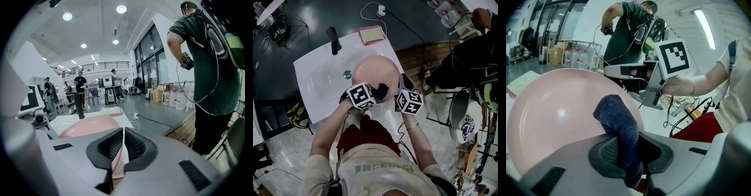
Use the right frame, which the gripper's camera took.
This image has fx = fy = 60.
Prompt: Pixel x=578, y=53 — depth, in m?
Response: 1.265

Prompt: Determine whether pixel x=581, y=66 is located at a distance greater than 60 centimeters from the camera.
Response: Yes

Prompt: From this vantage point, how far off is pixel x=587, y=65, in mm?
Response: 1569

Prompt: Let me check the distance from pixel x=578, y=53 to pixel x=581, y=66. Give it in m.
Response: 0.371

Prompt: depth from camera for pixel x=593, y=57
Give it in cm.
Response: 137.1

